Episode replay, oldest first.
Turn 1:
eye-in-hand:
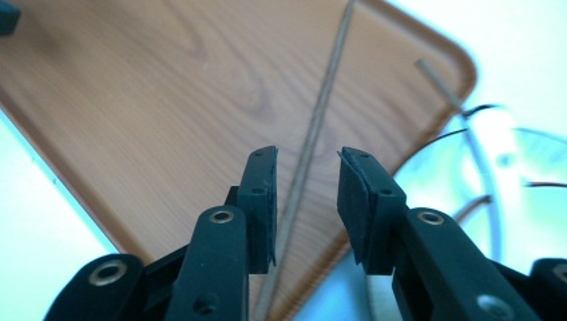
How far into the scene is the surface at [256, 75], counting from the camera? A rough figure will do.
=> The surface at [256, 75] sits about 8 inches away.
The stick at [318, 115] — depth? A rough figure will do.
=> Roughly 8 inches.
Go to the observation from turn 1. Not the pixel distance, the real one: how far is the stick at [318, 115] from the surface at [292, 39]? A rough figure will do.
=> Around 3 inches.
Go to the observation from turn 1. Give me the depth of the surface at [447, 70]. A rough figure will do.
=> Maybe 9 inches.
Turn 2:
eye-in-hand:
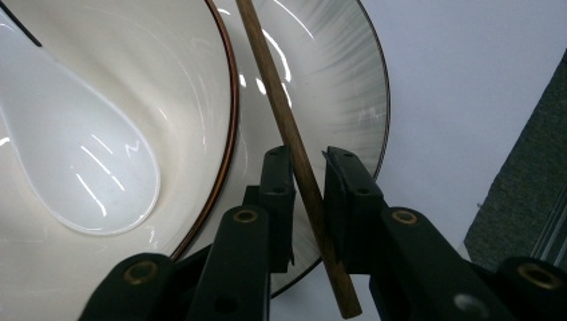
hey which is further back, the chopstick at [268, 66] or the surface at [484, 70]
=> That's the surface at [484, 70].
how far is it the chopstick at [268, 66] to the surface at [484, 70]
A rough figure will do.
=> Approximately 5 inches.
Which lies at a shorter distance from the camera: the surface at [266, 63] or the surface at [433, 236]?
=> The surface at [433, 236], I think.
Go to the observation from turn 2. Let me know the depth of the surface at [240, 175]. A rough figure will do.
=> It's about 5 inches away.
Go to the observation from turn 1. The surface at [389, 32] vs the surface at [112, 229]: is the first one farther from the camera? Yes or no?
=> Yes
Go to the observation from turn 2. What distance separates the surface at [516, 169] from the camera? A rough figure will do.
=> Roughly 34 inches from the viewpoint.
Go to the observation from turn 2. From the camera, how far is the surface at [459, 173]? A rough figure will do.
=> About 6 inches.
